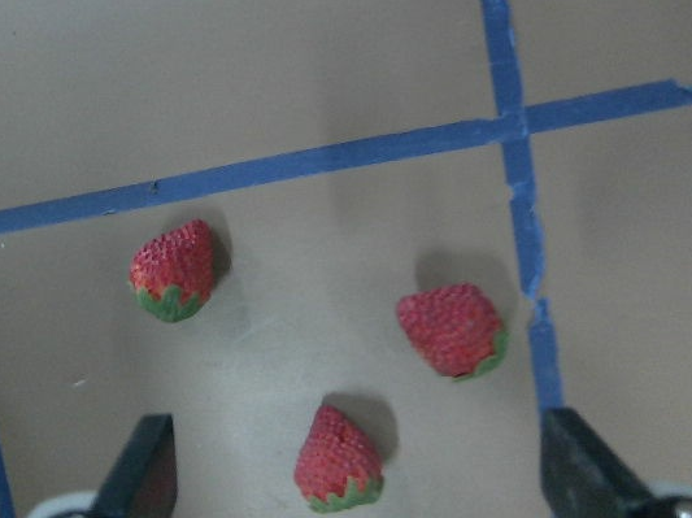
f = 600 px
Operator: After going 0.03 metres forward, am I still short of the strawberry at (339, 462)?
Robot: Yes
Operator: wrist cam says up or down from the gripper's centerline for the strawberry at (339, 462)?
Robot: Down
